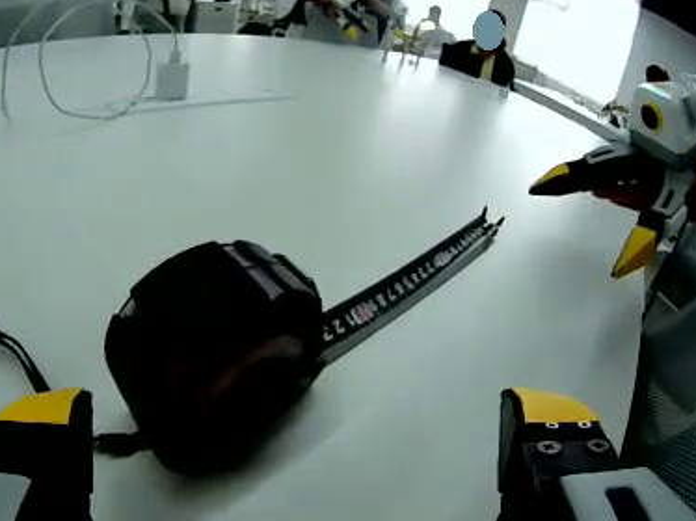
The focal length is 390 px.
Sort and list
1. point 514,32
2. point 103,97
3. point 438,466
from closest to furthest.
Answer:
point 438,466
point 103,97
point 514,32

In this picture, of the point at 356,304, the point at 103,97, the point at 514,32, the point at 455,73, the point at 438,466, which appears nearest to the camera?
the point at 438,466

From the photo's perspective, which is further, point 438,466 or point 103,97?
point 103,97

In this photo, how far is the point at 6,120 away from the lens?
31.8 cm

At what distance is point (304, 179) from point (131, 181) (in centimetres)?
16.6

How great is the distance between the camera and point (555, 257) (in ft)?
1.295

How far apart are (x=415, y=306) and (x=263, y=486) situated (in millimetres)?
163

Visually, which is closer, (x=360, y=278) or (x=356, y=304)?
(x=356, y=304)

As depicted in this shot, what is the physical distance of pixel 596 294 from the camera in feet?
1.160

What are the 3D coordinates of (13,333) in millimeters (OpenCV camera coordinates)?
(-178, 47, 155)

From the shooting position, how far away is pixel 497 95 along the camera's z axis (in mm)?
1425

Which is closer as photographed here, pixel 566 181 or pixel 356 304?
pixel 356 304

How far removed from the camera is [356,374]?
8.45 inches

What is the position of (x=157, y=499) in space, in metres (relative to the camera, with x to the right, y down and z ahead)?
(-0.075, 0.103, 0.128)

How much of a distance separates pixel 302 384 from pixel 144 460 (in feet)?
0.264

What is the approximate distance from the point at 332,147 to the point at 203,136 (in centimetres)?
15.5

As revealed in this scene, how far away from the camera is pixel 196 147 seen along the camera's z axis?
0.375 meters

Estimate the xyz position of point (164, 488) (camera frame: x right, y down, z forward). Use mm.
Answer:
(-73, 99, 133)

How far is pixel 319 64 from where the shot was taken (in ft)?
3.011

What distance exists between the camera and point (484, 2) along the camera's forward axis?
4.525 metres

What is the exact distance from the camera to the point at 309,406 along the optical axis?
0.190m

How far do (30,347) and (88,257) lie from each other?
3.15 inches

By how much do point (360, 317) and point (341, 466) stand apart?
0.092 m
